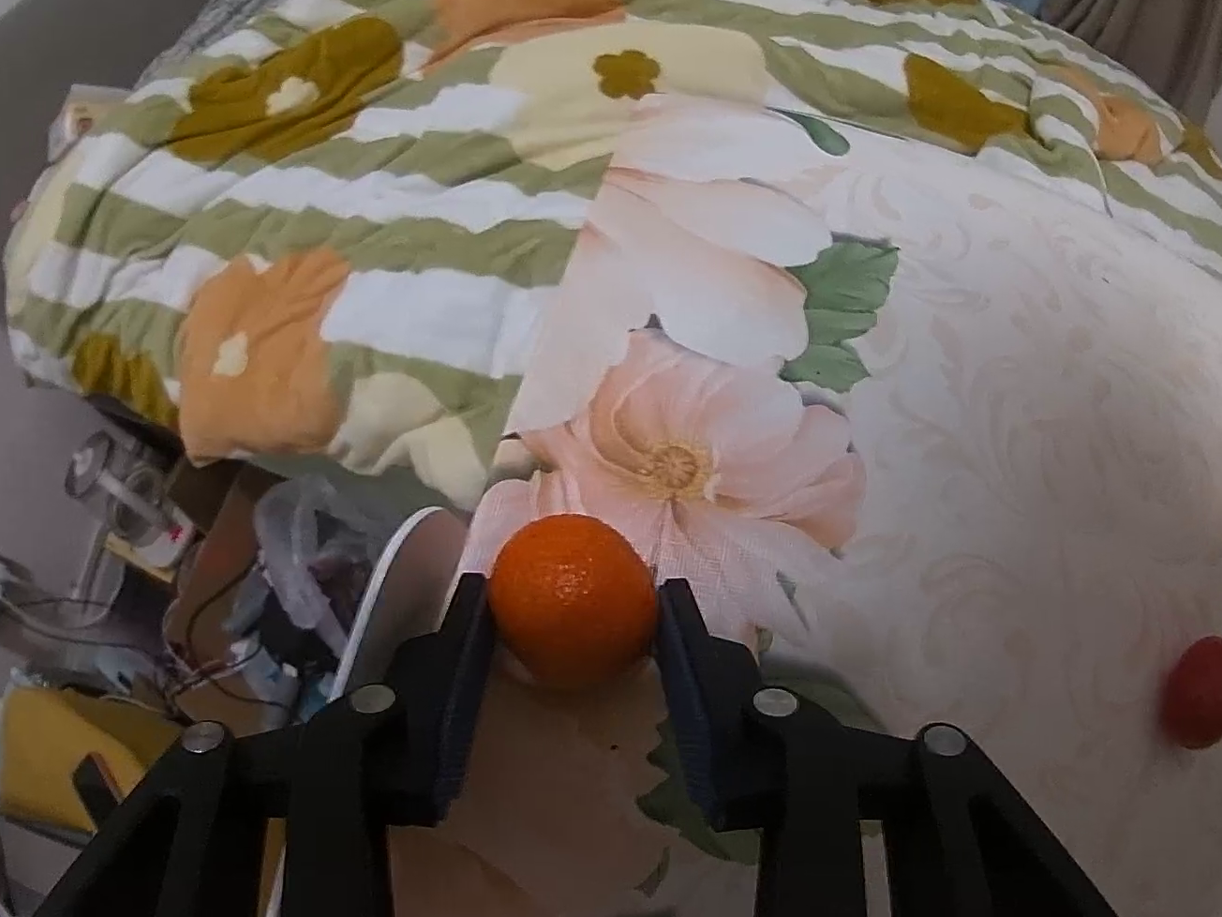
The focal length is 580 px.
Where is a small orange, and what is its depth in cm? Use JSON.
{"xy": [572, 597], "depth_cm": 10.0}
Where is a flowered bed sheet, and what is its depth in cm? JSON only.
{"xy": [754, 246], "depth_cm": 17.0}
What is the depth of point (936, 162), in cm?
18.3
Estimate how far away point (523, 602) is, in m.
0.10
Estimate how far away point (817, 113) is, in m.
0.47
